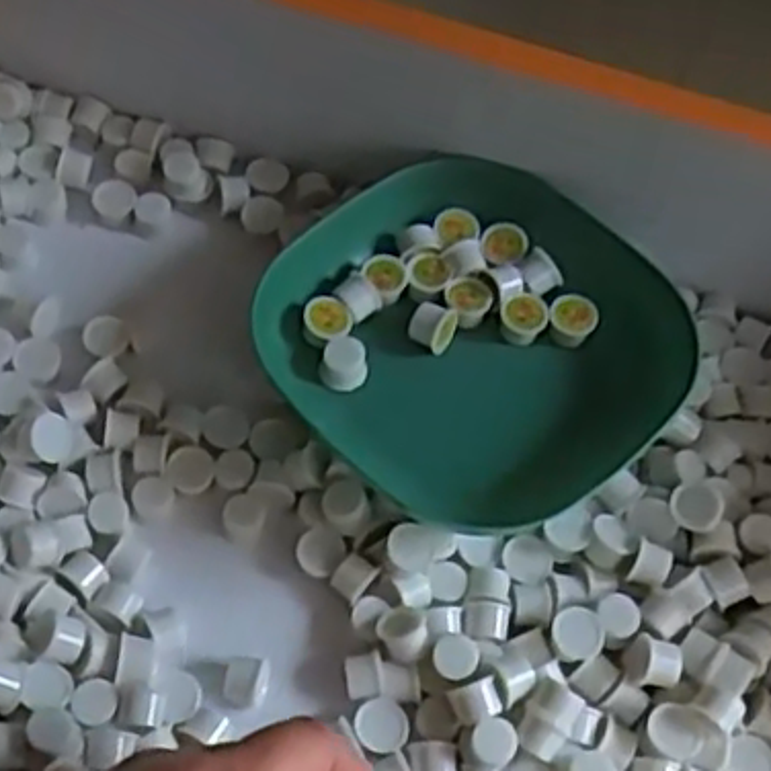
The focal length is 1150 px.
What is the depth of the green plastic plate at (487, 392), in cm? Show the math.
Edges: (332, 210), (619, 471)
True size: about 14.1 cm
Apparent size = sqrt((619 - 332)^2 + (471 - 210)^2) = 388 px
Distance = focal length * true size / apparent size = 1150 * 14.1 / 388 = 41.8 cm
